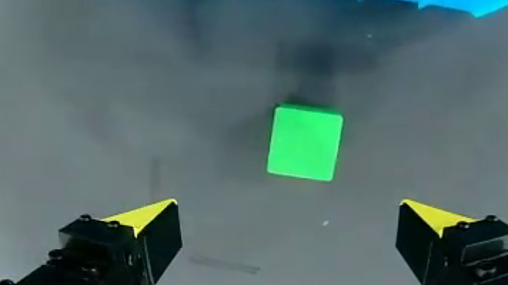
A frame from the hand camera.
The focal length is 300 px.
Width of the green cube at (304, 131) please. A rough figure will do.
3 centimetres
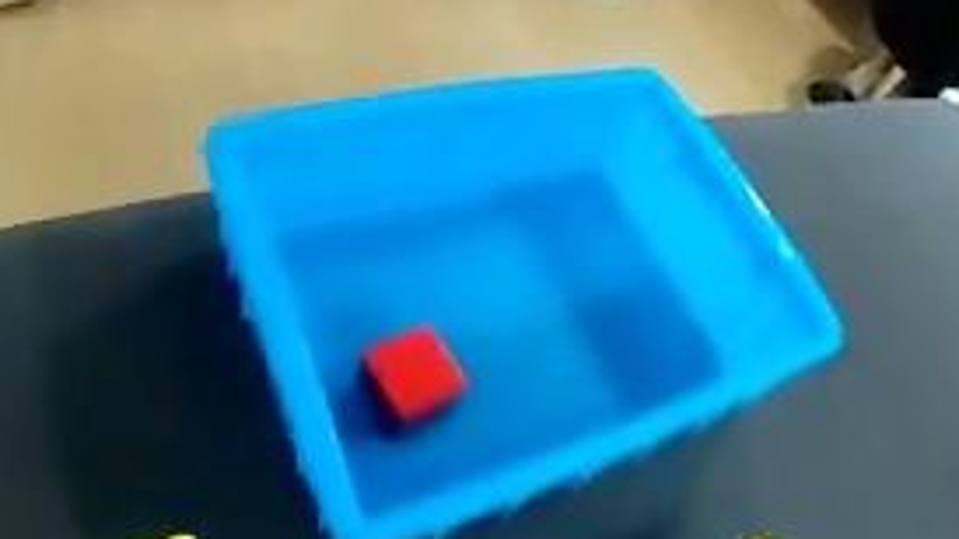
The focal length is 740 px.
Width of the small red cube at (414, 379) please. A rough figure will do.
3 centimetres
